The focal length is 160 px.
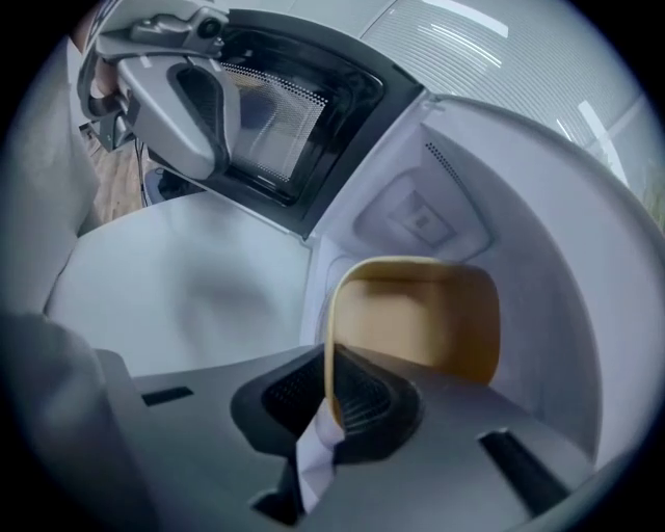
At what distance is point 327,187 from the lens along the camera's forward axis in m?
0.172

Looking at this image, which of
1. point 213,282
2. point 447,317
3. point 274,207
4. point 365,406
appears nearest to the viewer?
point 365,406

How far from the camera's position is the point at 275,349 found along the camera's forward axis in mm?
168

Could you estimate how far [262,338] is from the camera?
0.167m

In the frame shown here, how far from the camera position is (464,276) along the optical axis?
0.126 metres

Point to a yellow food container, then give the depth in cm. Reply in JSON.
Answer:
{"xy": [416, 318], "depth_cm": 13.6}

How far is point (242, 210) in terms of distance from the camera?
224 millimetres

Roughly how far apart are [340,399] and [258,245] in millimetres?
210

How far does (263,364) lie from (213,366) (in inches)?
4.63

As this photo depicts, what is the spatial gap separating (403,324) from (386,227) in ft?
0.488

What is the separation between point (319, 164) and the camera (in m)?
0.152

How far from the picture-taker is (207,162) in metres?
0.066

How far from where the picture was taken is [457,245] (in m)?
0.244

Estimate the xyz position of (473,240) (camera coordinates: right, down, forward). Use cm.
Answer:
(24.0, -4.5, 21.8)

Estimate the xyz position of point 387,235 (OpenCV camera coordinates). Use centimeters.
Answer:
(8.3, -4.9, 24.0)

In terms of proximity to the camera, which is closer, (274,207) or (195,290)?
(195,290)

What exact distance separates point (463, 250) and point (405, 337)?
0.227 meters

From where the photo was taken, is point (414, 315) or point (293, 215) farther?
point (293, 215)
